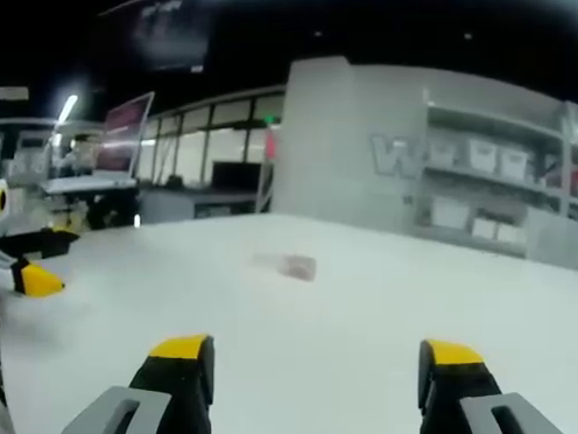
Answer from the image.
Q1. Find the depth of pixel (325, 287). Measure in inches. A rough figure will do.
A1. 16 in

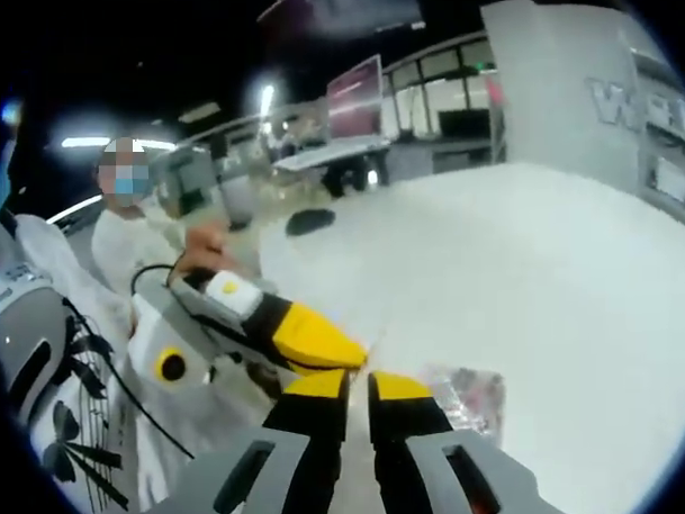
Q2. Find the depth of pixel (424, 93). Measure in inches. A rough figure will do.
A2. 132 in

